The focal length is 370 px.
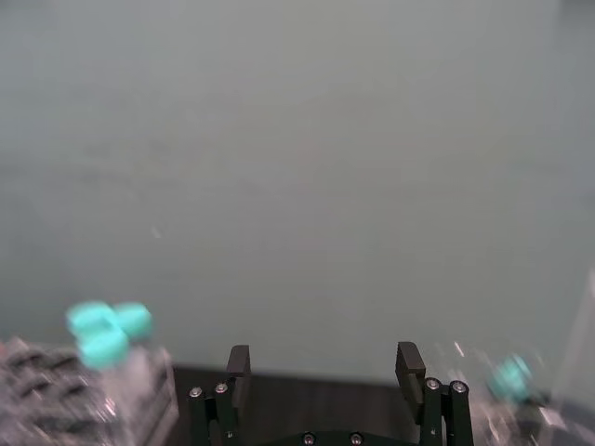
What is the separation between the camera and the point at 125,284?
0.736 metres

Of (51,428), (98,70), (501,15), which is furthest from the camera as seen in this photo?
(98,70)

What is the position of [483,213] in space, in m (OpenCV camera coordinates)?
(0.324, -0.018, 0.632)

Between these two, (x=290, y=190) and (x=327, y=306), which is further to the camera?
(x=327, y=306)

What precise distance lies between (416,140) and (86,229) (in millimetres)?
629

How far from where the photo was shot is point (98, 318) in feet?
1.041

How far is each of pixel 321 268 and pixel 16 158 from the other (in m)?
0.601

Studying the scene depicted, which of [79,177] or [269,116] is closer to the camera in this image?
[269,116]

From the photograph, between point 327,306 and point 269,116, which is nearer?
point 269,116

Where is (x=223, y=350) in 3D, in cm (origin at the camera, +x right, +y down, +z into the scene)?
(-15.4, 26.7, 76.6)

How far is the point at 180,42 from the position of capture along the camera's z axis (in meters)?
0.580

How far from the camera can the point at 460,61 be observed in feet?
1.826

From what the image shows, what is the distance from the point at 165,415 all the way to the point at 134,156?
452 mm

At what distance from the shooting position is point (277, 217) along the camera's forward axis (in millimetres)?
662

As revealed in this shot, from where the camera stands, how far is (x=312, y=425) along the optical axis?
0.367 meters

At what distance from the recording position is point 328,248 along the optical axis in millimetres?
674

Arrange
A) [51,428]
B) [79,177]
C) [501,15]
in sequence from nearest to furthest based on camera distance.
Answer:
[51,428]
[501,15]
[79,177]

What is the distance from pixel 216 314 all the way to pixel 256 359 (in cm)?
12.9

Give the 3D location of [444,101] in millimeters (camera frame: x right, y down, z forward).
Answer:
(234, -194, 577)

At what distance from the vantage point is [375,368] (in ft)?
2.461

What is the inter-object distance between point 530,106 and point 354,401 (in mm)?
515

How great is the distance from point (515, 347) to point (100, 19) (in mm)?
945

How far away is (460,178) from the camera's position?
0.615 m
